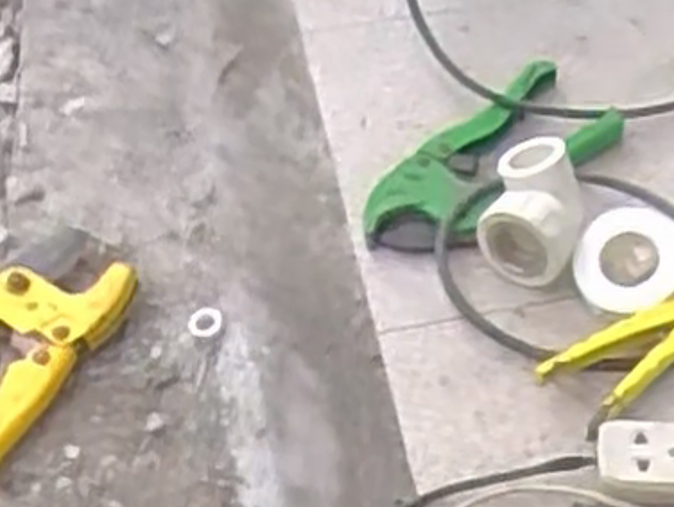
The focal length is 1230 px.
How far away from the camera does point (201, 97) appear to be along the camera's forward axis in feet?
3.065

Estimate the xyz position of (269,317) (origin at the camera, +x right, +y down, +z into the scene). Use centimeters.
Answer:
(-4.2, 4.1, 78.3)

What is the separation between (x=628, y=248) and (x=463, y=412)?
0.474 ft

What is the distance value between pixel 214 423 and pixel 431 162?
220 millimetres

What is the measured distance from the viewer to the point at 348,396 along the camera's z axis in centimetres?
73.0

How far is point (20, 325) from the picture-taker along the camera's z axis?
793mm

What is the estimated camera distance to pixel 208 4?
1.020 metres

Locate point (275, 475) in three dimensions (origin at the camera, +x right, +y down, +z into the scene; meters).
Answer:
(-0.036, 0.129, 0.716)

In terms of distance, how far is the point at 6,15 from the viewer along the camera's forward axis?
1056 millimetres

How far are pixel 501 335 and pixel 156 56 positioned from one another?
40.8 centimetres

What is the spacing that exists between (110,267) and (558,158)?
29.9cm

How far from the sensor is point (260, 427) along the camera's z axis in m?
0.742

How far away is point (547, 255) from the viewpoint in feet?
2.374

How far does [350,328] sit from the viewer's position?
29.69 inches

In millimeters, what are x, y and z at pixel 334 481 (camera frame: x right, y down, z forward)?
(-1, 130, 700)

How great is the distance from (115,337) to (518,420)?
27.1 centimetres

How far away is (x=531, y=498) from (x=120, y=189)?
1.293 ft

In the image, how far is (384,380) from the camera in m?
0.723
